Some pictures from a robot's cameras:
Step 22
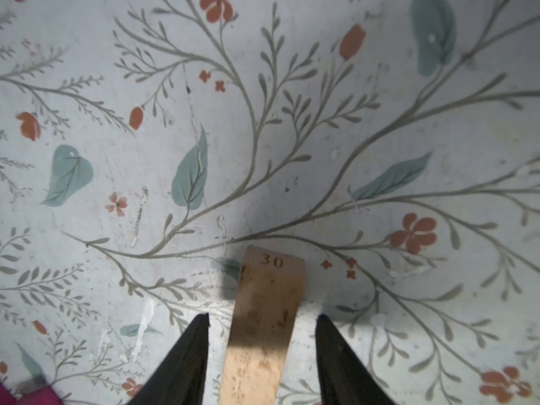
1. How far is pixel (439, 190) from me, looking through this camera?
8.4 cm
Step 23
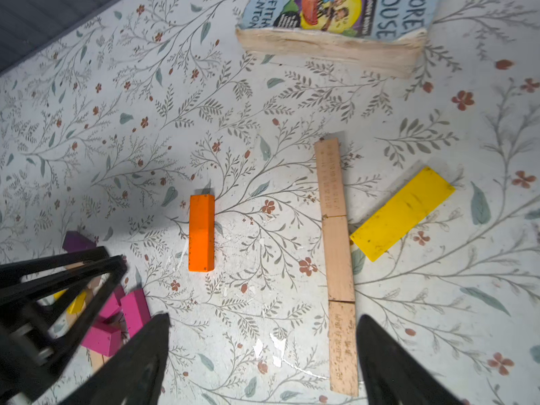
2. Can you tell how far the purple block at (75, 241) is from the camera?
36.1 cm
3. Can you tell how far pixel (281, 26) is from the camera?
24.7 cm
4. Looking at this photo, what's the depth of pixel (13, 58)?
53.2 cm
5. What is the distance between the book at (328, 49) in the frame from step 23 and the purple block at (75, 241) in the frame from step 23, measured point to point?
44.8 cm
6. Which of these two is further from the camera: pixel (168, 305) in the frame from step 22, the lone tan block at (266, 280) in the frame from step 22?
Pixel (168, 305) in the frame from step 22
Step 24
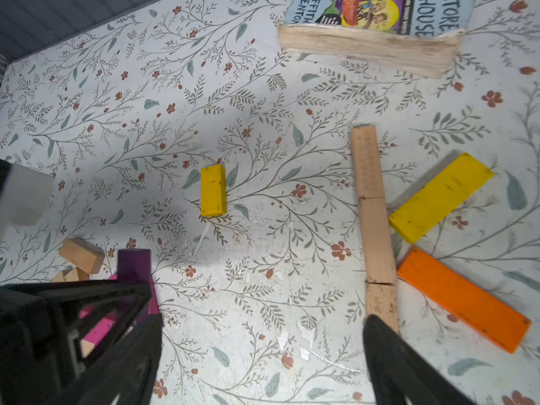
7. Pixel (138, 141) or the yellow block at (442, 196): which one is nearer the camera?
The yellow block at (442, 196)
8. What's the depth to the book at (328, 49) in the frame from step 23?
23.2 cm
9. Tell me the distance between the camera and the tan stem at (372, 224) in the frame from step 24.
22.5 cm
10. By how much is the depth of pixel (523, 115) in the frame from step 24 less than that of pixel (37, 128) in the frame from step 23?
23.3 cm
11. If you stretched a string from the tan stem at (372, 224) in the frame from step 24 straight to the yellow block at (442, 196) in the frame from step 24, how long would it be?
6.5 cm
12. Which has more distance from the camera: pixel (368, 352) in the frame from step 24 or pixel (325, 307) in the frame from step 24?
Pixel (325, 307) in the frame from step 24
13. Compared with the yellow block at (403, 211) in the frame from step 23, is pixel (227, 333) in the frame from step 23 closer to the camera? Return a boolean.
False
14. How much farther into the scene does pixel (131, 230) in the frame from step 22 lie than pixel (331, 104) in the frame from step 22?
2.3 cm
